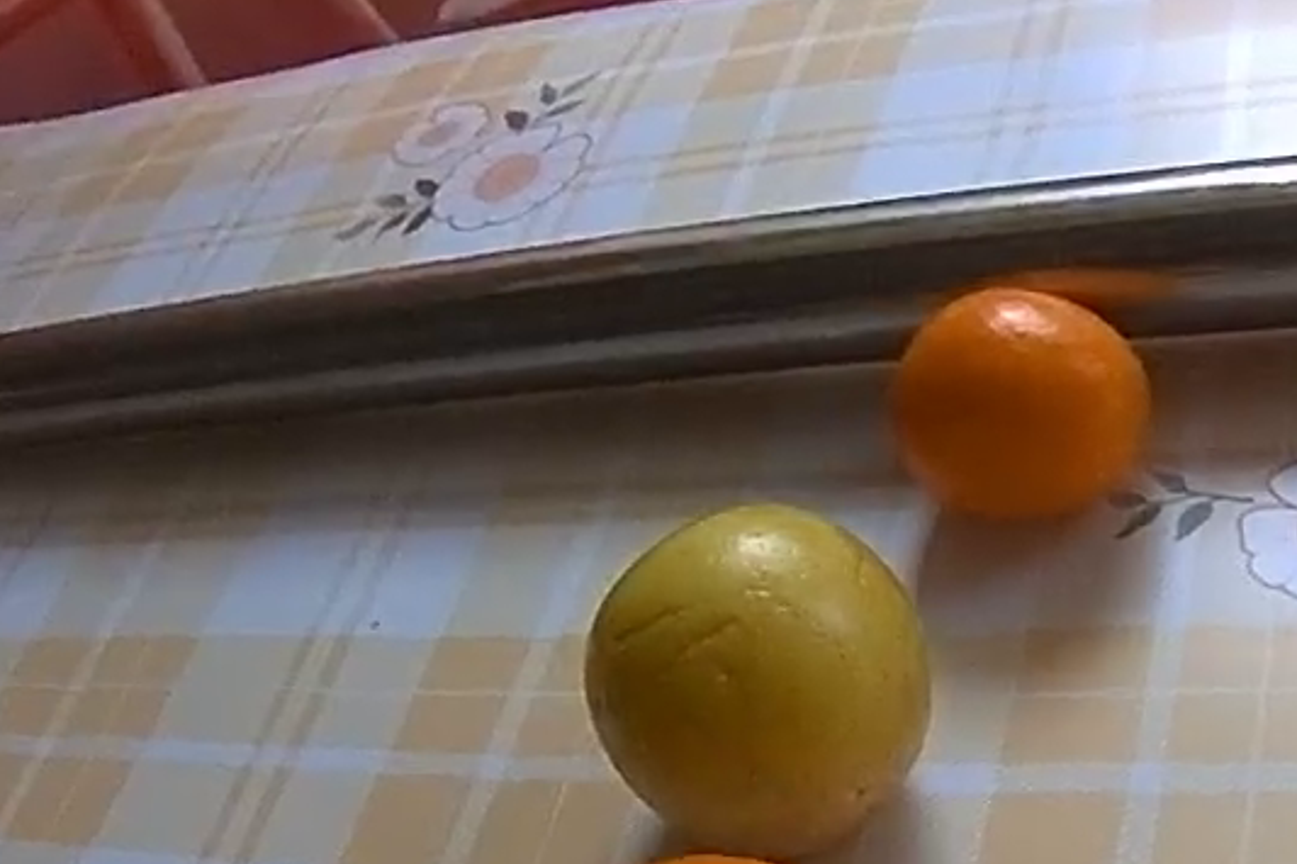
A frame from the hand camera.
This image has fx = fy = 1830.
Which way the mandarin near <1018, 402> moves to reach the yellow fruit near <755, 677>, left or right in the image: left.
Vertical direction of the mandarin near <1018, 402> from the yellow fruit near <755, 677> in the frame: up
